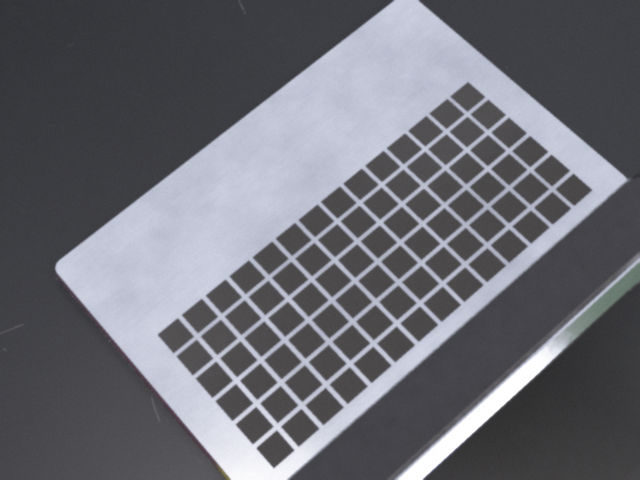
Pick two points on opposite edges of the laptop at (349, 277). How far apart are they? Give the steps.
Actual size ≈ 31.0 cm
Endpoints: (178, 422), (548, 110)
Size in pixels = √((548 - 178)² + (422 - 110)²) = 484 px
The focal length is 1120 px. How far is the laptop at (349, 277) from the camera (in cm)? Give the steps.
Distance from the camera = focal length · actual size / size in pixels = 1120 · 31.0 / 484 = 71.7 cm
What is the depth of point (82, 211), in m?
0.737
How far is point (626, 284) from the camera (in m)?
0.489
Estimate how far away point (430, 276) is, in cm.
68.4
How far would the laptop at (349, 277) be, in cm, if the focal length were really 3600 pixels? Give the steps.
Distance from the camera = focal length · actual size / size in pixels = 3600 · 31.0 / 484 = 230.6 cm
